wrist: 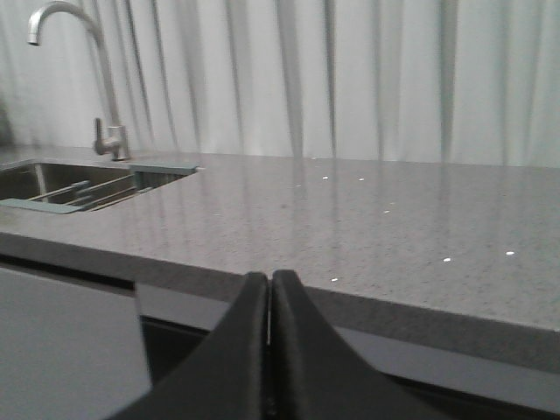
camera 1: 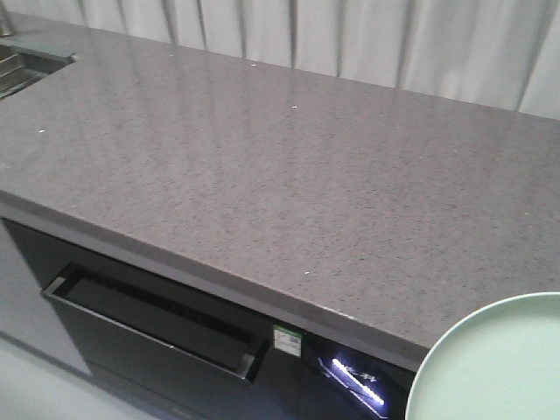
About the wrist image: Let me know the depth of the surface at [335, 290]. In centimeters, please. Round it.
45 cm
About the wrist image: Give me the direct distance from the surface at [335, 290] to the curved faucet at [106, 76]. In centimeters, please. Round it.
99 cm
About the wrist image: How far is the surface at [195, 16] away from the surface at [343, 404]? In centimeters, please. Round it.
122 cm
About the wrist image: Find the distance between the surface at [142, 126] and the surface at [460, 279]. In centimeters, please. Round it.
110 cm
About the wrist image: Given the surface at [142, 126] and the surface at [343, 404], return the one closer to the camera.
The surface at [343, 404]
